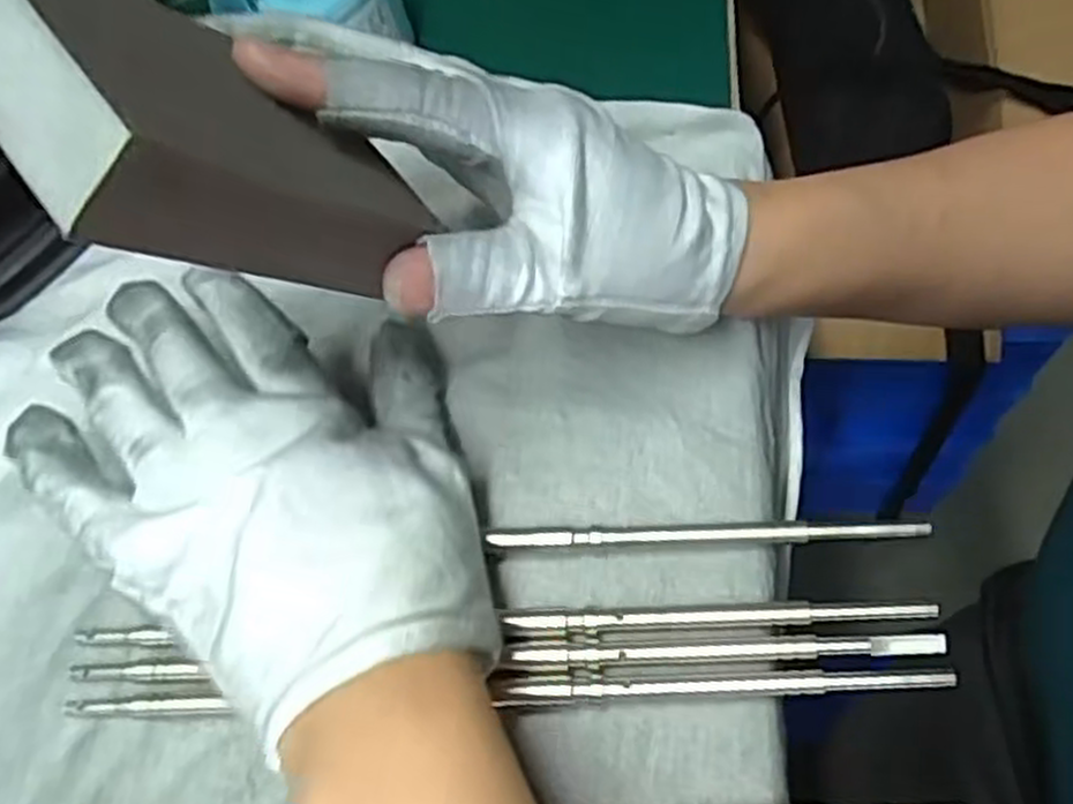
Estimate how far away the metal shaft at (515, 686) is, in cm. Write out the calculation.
Opposite edges: (67, 708), (957, 680)
True size ≈ 26.5 cm
Size in pixels = √((957 - 67)² + (708 - 680)²) = 890 px
Focal length ≈ 930 px
Depth = focal length · true size / size in pixels = 930 · 26.5 / 890 = 27.7 cm
